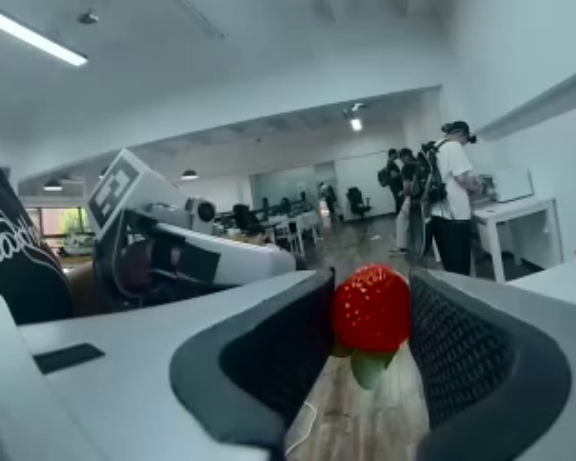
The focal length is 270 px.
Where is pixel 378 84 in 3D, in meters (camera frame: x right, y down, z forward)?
(0.943, -1.576, 2.583)

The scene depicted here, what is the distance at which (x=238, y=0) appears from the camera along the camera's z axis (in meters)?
2.341

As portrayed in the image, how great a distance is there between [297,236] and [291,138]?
71.33 inches

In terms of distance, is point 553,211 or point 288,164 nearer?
point 553,211

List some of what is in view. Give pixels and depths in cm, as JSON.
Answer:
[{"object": "red strawberry", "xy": [371, 309], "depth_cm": 11.4}]

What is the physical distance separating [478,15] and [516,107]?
0.916 metres

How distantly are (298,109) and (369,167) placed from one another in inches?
88.40

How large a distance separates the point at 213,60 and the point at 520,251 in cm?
415.0

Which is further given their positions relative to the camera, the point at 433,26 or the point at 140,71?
the point at 140,71

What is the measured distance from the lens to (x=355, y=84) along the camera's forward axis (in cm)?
266.5

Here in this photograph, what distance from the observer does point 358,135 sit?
15.327 feet

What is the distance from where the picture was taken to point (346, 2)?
227.6 cm

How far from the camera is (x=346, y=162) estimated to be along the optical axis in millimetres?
4799

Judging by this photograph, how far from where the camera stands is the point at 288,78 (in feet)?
9.491

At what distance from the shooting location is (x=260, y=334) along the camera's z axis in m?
0.080

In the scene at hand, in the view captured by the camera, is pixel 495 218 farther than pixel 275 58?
No

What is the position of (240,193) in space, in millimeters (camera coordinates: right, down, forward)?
(-928, -696, 5533)

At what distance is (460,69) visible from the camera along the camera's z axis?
209.7 cm
